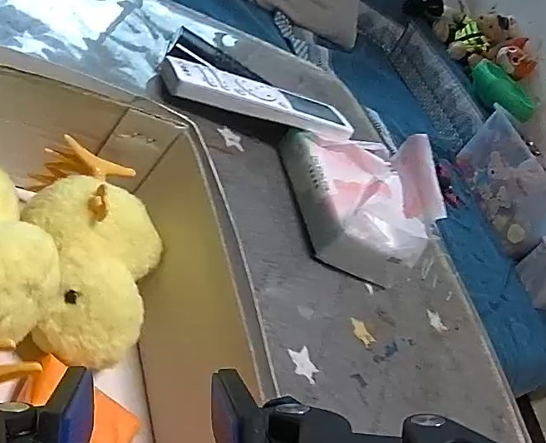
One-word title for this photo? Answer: Chicks
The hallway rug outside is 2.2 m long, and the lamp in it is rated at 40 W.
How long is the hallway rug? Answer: The hallway rug is 2.2 m long.
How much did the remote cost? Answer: Can't tell from the photo.
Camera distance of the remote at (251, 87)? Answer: Approximately 45.9 cm.
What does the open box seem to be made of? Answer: It seems to be made of cardboard.
